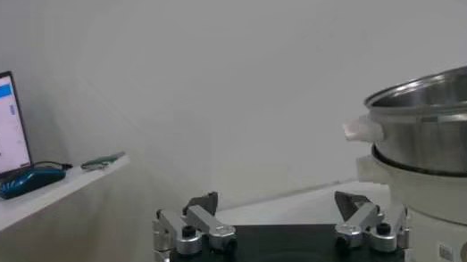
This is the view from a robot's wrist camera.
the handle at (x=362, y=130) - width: 5 cm.
